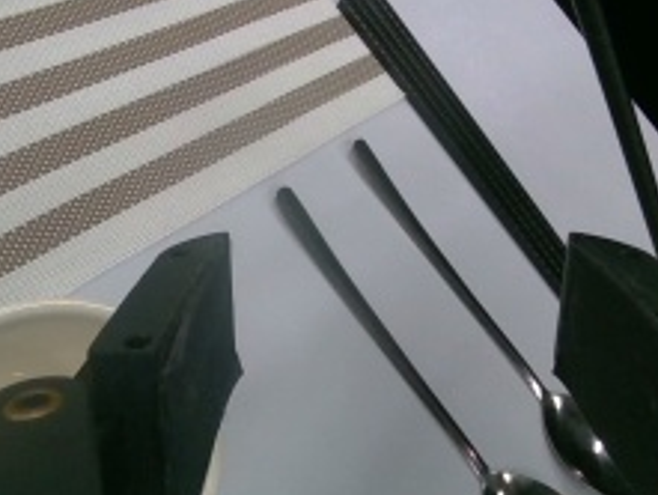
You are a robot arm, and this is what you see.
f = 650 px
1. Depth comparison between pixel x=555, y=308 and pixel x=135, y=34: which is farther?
pixel x=555, y=308
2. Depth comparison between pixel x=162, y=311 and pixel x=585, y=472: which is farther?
pixel x=585, y=472
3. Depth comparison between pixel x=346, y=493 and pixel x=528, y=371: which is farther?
pixel x=528, y=371
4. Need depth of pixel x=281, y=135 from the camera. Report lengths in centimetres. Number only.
25.7
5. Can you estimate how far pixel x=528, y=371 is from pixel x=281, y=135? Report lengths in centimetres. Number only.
14.2
